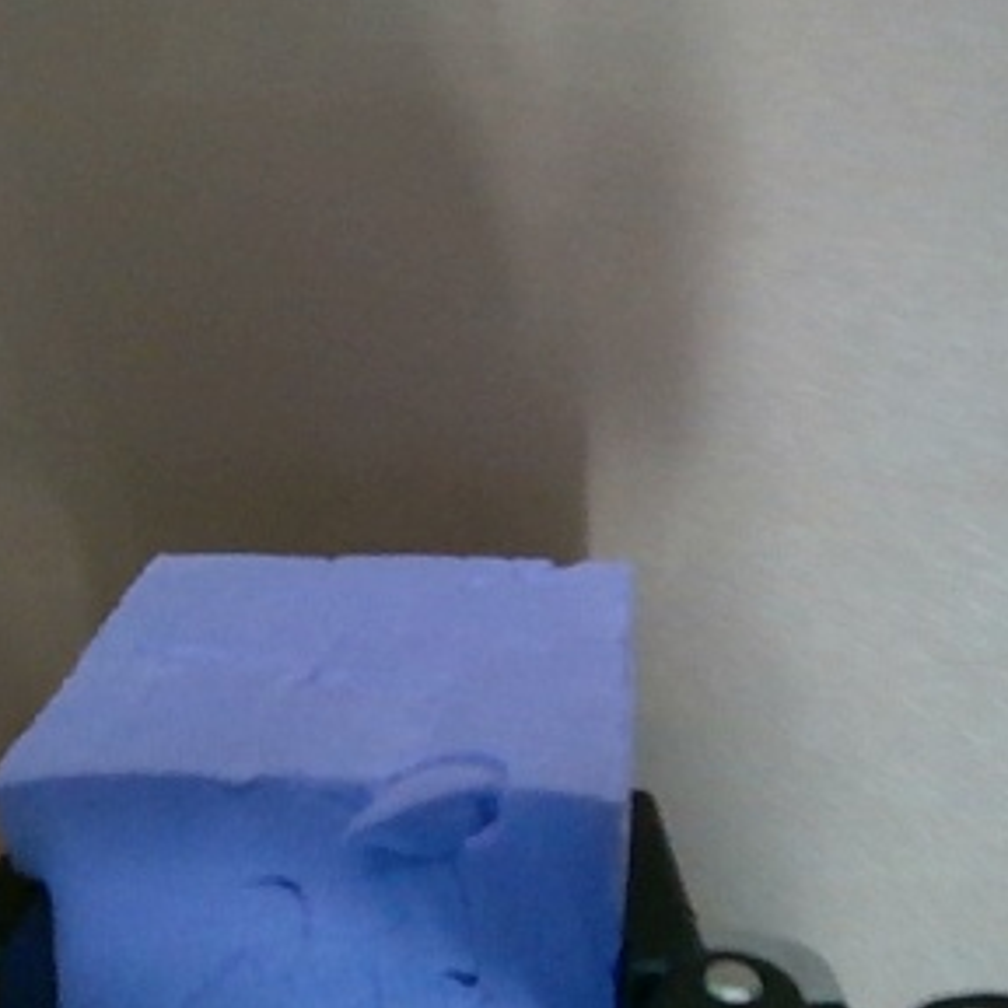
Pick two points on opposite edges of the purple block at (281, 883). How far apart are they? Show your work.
Actual span ~ 5.4 cm
Edge pixels: (47, 883), (621, 883)
Span in pixels = 621 - 47 = 574 px
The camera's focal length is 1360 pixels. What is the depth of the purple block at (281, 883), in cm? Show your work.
Distance = focal length * actual span / span in pixels = 1360 * 5.4 / 574 = 12.8 cm
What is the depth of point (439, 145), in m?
0.180
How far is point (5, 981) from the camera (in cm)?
12.1
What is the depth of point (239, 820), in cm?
12.5
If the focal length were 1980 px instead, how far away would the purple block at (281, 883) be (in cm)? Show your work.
Distance = focal length * actual span / span in pixels = 1980 * 5.4 / 574 = 18.6 cm
